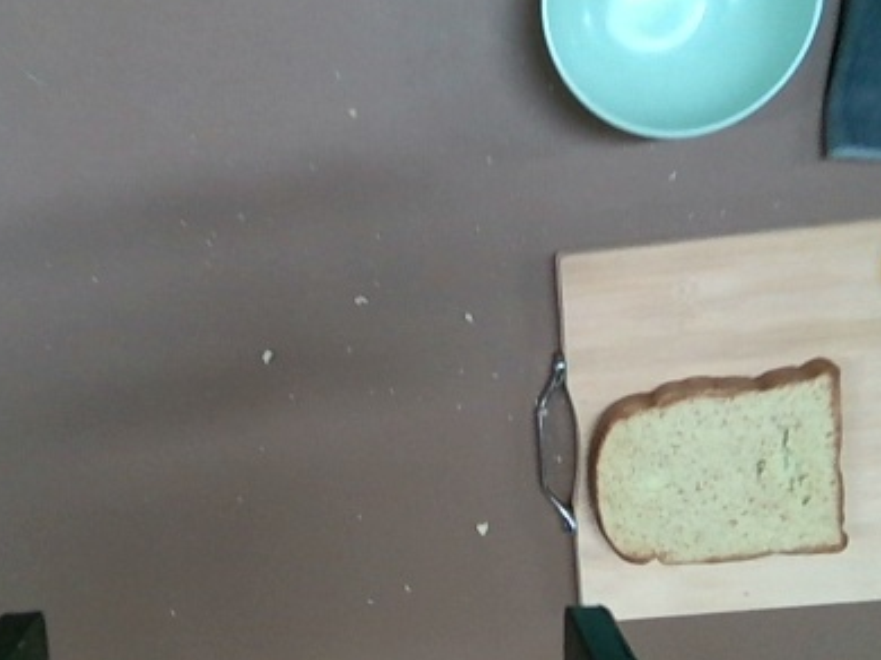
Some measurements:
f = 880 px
Hey, the place where the cutting board at (730, 306) is: how would the slice at (714, 469) have to move to get there, in the camera's left/right, up/down and forward/back?
Answer:
0.2 inches to the right, 3.7 inches up and 0.3 inches back.
Hey, quick question: would the slice be narrow enough for the gripper if the fingers open to 10 inches?
Answer:
Yes.
